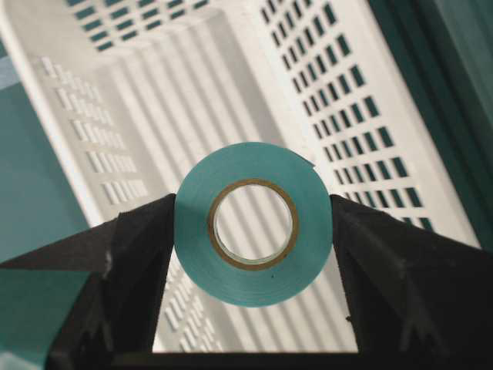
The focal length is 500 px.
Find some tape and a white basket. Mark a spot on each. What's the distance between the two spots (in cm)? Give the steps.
Tape: at (254, 281), depth: about 15.7 cm
White basket: at (154, 100), depth: about 32.0 cm
Gap in the image plane: about 10.6 cm
Depth gap = 32.0 - 15.7 = 16.3 cm
Total distance = sqrt(gap in the image plane^2 + depth gap^2) = sqrt(10.6^2 + 16.3^2) = 19.4 cm
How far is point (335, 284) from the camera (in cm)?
33.2
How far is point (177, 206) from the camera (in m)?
0.148
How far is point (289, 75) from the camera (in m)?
0.313
